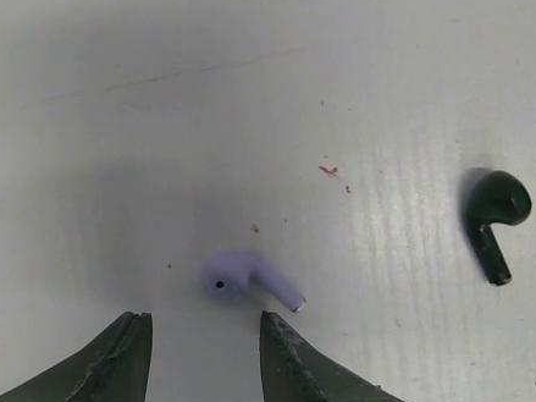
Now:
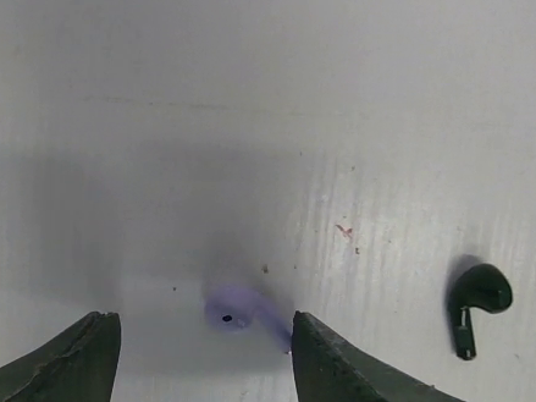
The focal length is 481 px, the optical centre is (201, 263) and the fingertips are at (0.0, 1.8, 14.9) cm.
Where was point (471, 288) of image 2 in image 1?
[485, 203]
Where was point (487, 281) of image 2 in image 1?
[500, 191]
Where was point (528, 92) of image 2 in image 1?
out of view
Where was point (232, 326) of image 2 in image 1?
[227, 292]
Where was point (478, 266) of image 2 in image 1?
[487, 177]
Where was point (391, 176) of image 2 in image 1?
[368, 101]
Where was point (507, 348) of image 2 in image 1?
out of view
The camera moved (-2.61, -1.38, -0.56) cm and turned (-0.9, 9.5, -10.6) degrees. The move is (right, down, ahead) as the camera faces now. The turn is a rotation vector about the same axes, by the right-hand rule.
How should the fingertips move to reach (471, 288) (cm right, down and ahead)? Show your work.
Same point in image 1: (485, 203)
Lens distortion: small
Corrected for the turn = (485, 203) rotated by (0.9, -9.5, 10.6) degrees = (393, 243)
Disparity in x = 393 - 471 = -78 px
Pixels from centre = 393 - 201 = 192 px
Depth = (focal length × move right - pixels from centre × move ahead) / disparity = (481 × (-2.61) - 192 × (-0.56)) / (-78) = (-1255.41 - (-107.52)) / (-78) = -1147.89 / (-78) = 14.7 cm
Right of the camera ≈ 8.4 cm
Down from the camera ≈ 0.8 cm
From the fingertips = (right, down, depth) - fingertips = (8.4, 0.8, 14.7) - (0.0, 1.8, 14.9) = (8.4, -1.0, -0.2) cm
Between the fingers? no
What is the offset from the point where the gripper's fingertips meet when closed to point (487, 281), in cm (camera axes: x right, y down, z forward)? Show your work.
Same point in image 1: (500, 191)
Lens distortion: small
Corrected for the turn = (500, 191) rotated by (0.9, -9.5, 10.6) degrees = (407, 234)
Disparity in x = 407 - 487 = -80 px
Pixels from centre = 407 - 201 = 206 px
Depth = (focal length × move right - pixels from centre × move ahead) / disparity = (481 × (-2.61) - 206 × (-0.56)) / (-80) = (-1255.41 - (-115.36)) / (-80) = -1140.05 / (-80) = 14.3 cm
Right of the camera = (x - centre x) × depth / focal length = (487 - 201) × 14.3 / 481 = 8.5 cm
Down from the camera = (y - centre y) × depth / focal length = (281 - 263) × 14.3 / 481 = 0.5 cm
From the fingertips = (right, down, depth) - fingertips = (8.5, 0.5, 14.3) - (0.0, 1.8, 14.9) = (8.5, -1.3, -0.6) cm
Between the fingers? no
